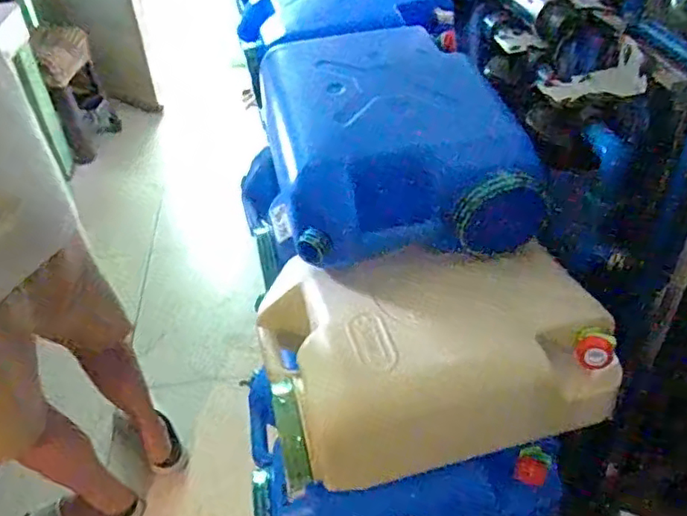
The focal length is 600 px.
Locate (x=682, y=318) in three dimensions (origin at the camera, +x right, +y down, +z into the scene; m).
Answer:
(0.398, 0.071, 0.697)

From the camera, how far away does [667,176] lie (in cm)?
71.5

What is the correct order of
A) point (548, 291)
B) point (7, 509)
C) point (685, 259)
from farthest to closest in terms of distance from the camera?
point (7, 509), point (548, 291), point (685, 259)

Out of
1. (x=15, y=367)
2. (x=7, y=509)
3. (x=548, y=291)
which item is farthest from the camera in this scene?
(x=7, y=509)

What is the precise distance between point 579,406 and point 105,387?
3.192 feet

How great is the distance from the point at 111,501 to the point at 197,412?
0.27 meters

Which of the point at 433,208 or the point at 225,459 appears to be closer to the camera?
the point at 433,208

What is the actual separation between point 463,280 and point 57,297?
2.232ft

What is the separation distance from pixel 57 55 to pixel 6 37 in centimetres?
36.4

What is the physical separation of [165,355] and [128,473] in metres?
0.38

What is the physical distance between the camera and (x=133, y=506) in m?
1.35

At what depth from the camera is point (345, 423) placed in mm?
689

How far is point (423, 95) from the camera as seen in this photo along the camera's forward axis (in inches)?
32.80

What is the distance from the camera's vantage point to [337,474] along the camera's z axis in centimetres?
70.1

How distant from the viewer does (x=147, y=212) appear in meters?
2.79

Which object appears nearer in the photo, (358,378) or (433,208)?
(358,378)

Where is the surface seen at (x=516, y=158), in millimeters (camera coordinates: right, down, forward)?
(230, -132, 790)

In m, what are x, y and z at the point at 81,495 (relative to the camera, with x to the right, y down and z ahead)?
(-0.567, 0.514, 1.288)

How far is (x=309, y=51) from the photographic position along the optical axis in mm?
924

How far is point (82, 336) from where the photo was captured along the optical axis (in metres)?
1.13

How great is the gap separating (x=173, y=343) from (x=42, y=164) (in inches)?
39.94

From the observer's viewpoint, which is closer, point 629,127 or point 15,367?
point 629,127

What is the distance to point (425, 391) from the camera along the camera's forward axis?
27.40 inches
